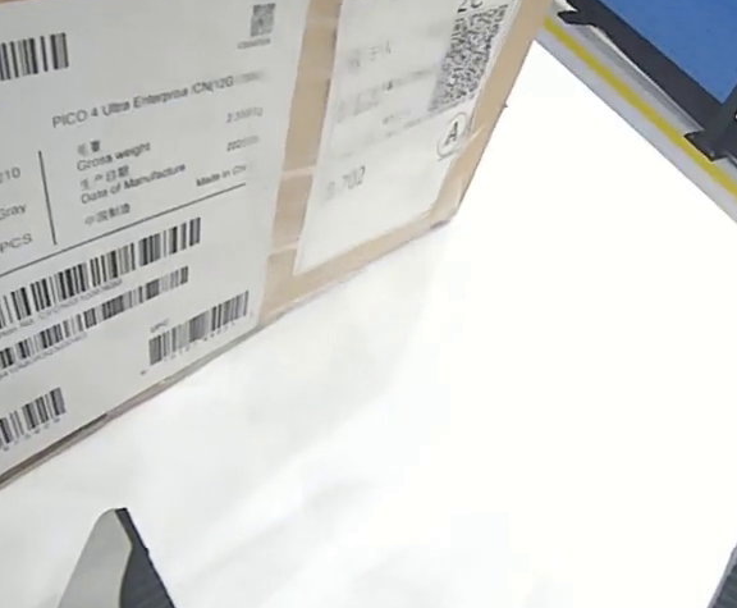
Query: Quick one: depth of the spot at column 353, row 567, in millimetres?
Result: Its depth is about 156 mm.
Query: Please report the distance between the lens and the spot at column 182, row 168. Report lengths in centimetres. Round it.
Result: 13 cm, roughly.
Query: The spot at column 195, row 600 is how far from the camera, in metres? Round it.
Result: 0.14 m, roughly.
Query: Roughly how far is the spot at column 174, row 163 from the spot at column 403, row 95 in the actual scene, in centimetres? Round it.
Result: Estimated: 7 cm.
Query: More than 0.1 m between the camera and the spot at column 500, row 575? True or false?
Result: true
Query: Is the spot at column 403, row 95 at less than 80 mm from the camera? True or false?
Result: false
